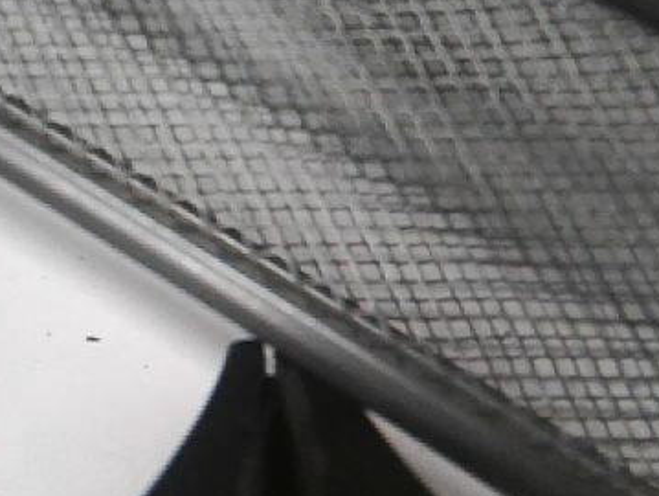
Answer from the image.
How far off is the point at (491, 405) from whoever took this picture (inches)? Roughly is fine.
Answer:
6 in
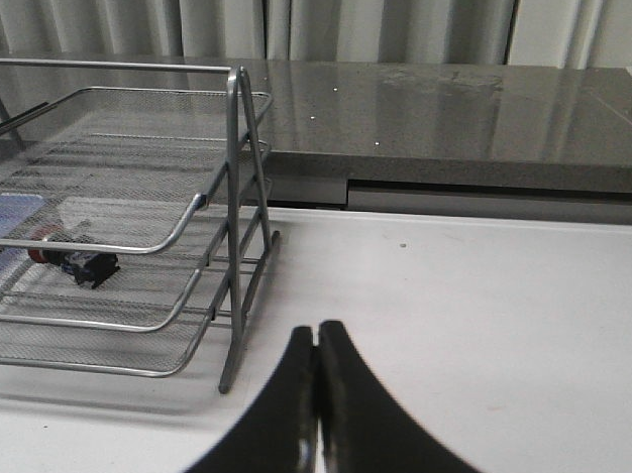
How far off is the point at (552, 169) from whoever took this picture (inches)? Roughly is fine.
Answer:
27 in
